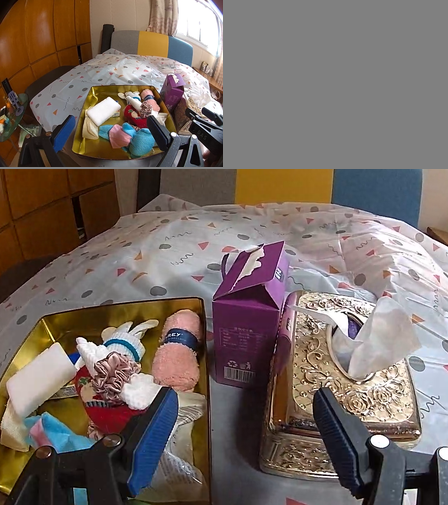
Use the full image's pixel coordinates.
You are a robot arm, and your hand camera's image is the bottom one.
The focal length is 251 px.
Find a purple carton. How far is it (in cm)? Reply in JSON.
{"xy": [249, 323], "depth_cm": 22.2}
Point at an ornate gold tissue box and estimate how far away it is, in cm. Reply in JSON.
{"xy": [345, 376], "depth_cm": 16.8}
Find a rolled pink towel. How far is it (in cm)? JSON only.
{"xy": [179, 354], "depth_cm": 26.4}
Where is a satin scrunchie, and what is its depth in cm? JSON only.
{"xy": [114, 374], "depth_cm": 19.5}
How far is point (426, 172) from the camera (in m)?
0.84
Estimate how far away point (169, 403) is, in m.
0.10
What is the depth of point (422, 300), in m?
0.40
